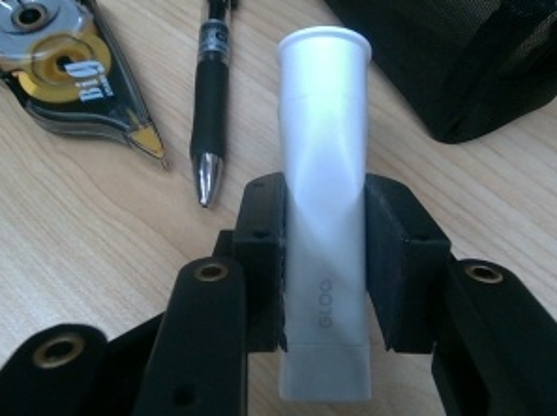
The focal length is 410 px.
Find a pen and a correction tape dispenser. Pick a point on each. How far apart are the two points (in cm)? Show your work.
Pen: pixel (207, 143), depth: about 13.1 cm
Correction tape dispenser: pixel (38, 42), depth: about 14.2 cm
Difference across the image: about 7.2 cm
Depth difference = 14.2 - 13.1 = 1.1 cm
Straight-line distance = sqrt(difference across the image^2 + depth difference^2) = sqrt(7.2^2 + 1.1^2) = 7.3 cm
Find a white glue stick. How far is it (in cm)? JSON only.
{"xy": [323, 53], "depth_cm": 9.8}
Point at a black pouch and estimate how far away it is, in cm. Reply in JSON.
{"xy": [482, 34], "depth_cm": 10.5}
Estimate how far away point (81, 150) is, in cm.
14.0
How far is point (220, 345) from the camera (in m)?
0.055
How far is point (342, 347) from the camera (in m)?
0.087
